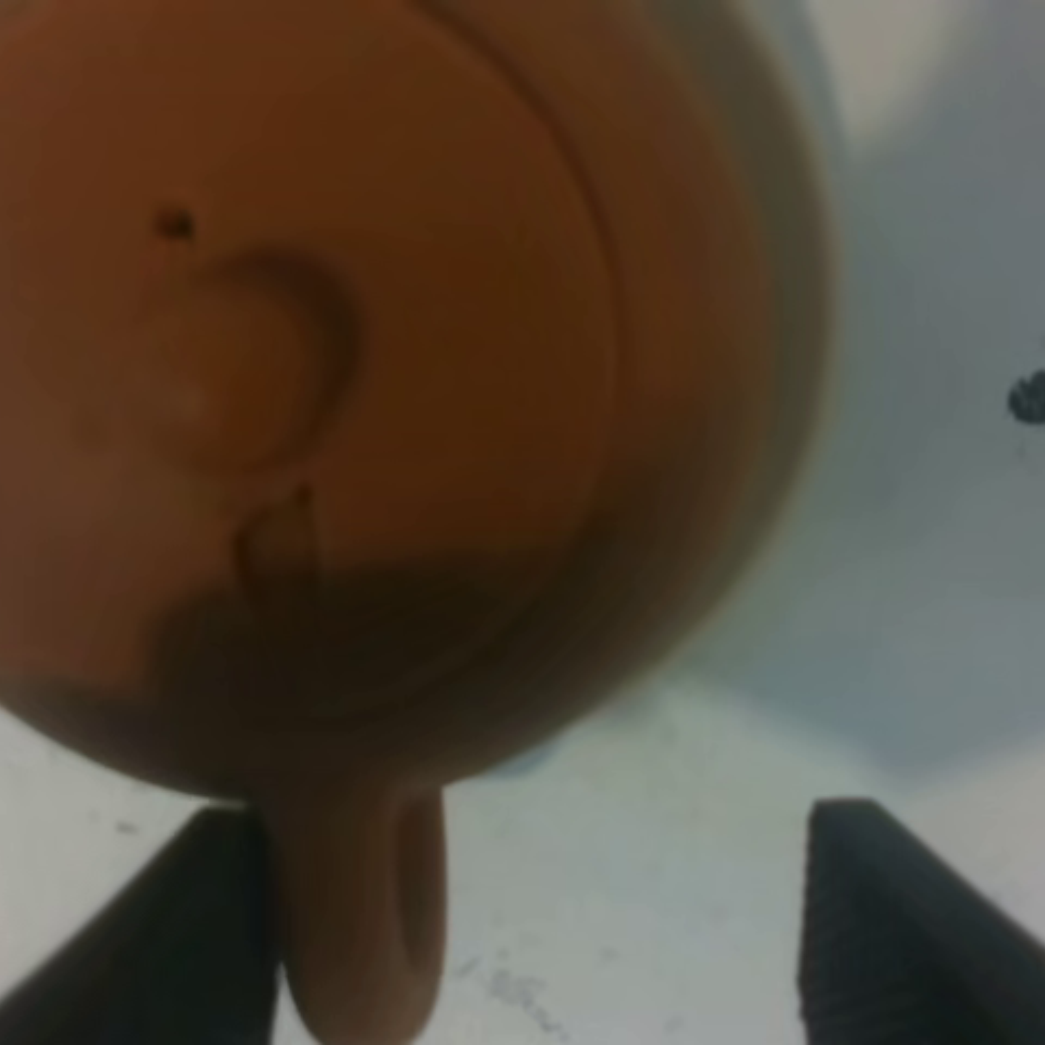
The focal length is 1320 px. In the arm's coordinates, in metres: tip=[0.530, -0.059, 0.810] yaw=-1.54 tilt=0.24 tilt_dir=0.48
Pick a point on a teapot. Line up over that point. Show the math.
Teapot: pixel (268, 392)
Spot straight below the gripper: (541, 679)
Gap right in the image: about -0.018 m
Gap up in the image: about 0.043 m
Image right, in the arm's axes = (cos(yaw), sin(yaw)) = (cos(-1.54), sin(-1.54)) = (0.031, -1.000)
Image up, in the arm's axes = (-sin(yaw), cos(yaw)) = (1.000, 0.031)
Move = gap right * image right + gap up * image up = -0.018 * (0.031, -1.000) + 0.043 * (1.000, 0.031) = (0.042, 0.019) m
Goal = tip + move = (0.530, -0.059) + (0.042, 0.019) = (0.572, -0.040) m
Length of the move = sqrt(0.042^2 + 0.019^2) = 0.046 m
Lined up before moving (within 0.02 m)? 0.046 >= 0.02, so no
